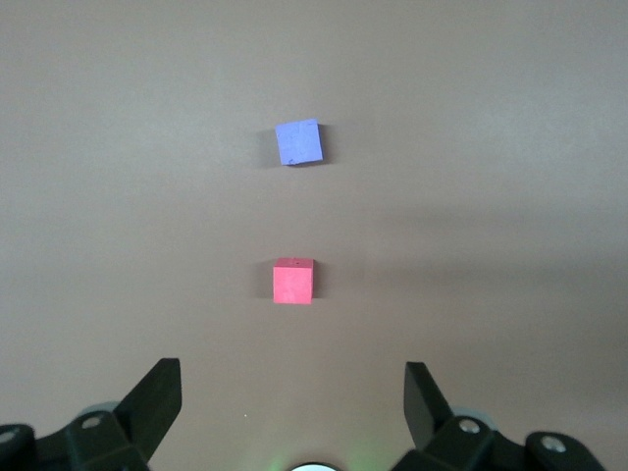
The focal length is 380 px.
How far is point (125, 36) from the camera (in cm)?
58.8
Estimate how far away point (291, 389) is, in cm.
69.0
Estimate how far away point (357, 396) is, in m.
0.689
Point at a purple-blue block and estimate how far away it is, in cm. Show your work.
Location: (297, 137)
Endpoints: (296, 122), (302, 162)
Apparent span = sqrt((302 - 296)^2 + (162 - 122)^2) = 40 px
True span: about 5.7 cm
Distance from the camera = focal length * true span / apparent span = 380 * 5.7 / 40 = 54.1 cm
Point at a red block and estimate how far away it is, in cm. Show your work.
Location: (292, 274)
Endpoints: (274, 281), (312, 281)
Apparent span = 312 - 274 = 38 px
True span: about 6.0 cm
Distance from the camera = focal length * true span / apparent span = 380 * 6.0 / 38 = 60.0 cm
